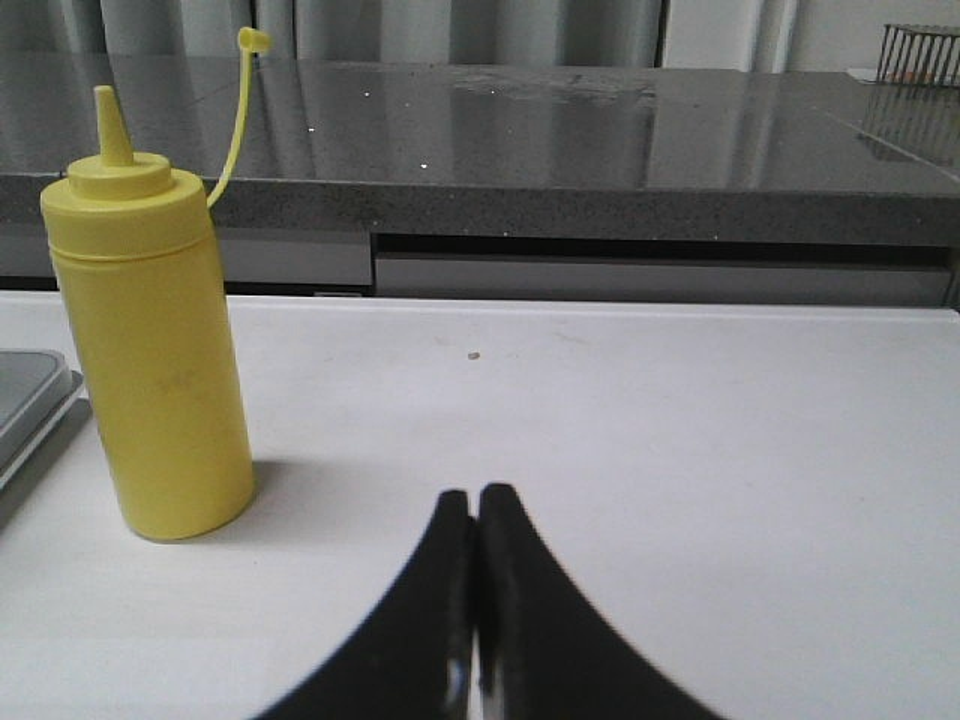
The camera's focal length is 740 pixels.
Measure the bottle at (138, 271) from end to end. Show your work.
True span ~ 19.9 cm
Opposite edges: (98, 88), (197, 533)
Apparent span = sqrt((197 - 98)**2 + (533 - 88)**2) = 456 px
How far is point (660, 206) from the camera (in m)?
0.544
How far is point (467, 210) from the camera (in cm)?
55.1
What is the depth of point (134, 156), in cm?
30.4
